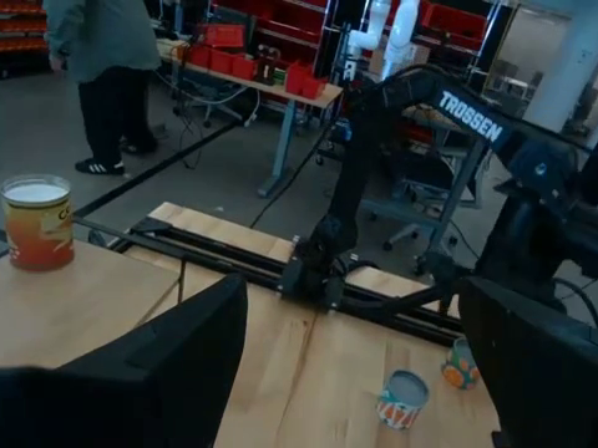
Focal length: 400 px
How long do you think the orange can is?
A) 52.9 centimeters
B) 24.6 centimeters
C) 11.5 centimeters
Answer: C
